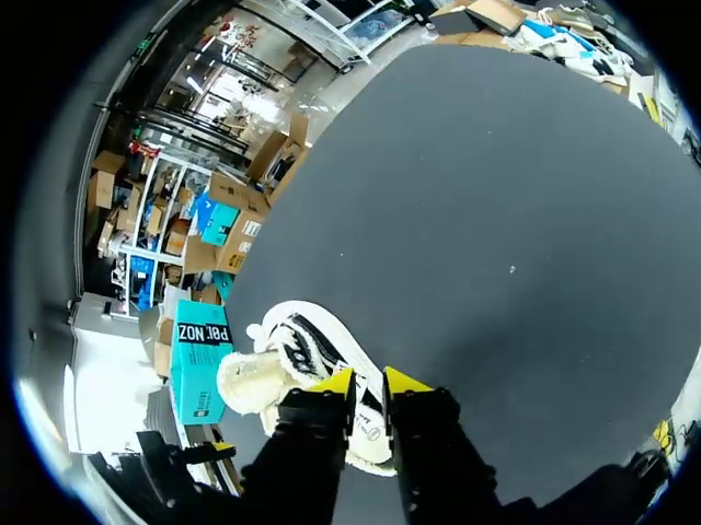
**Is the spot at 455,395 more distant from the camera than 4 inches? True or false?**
True

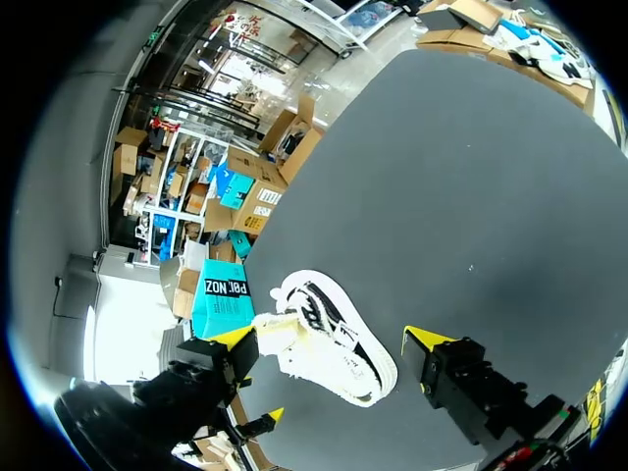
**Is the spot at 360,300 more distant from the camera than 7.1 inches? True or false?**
True

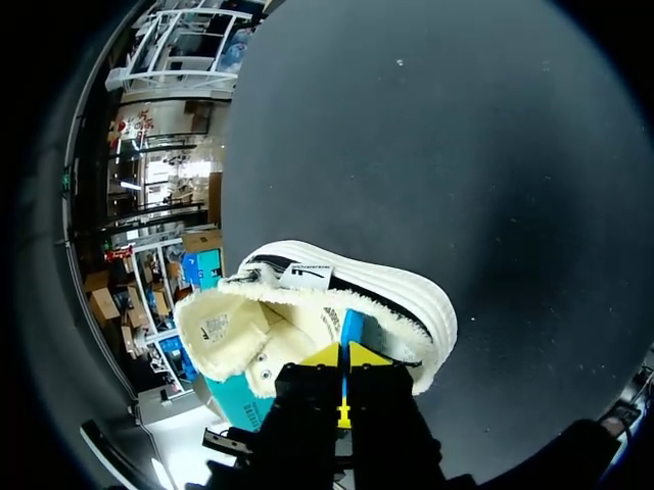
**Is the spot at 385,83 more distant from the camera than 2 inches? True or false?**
True

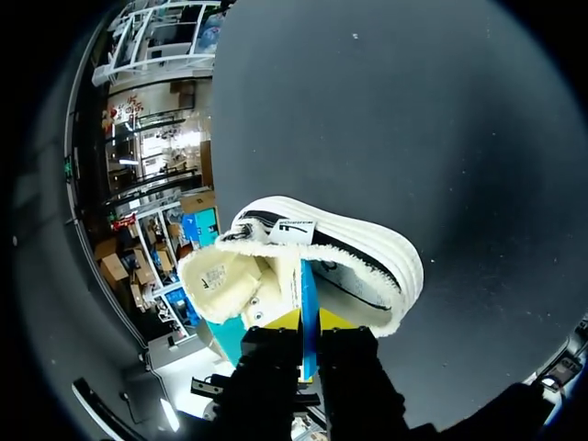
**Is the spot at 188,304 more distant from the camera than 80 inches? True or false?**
True

